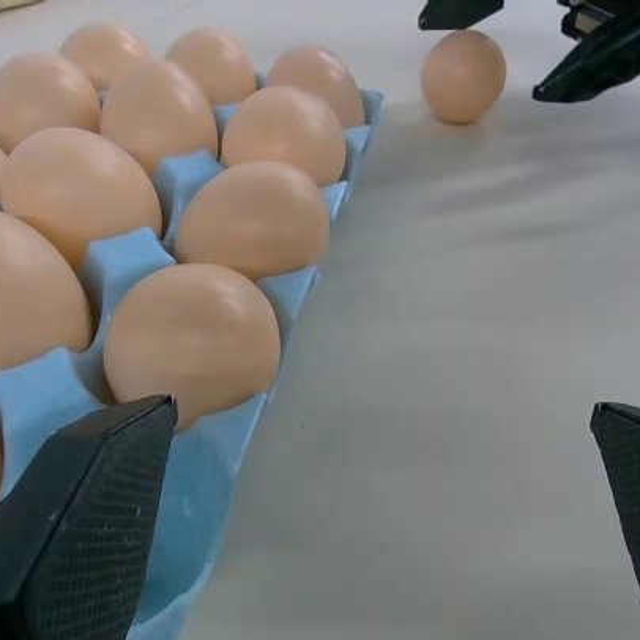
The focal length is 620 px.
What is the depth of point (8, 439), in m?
0.123
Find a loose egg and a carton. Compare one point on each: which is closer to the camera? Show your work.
Loose egg: at (464, 76), depth: about 27.9 cm
Carton: at (208, 459), depth: about 12.9 cm
Depths: 12.9 < 27.9
Closer to the camera: carton
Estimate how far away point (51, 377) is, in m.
0.131
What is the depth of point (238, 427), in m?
0.130
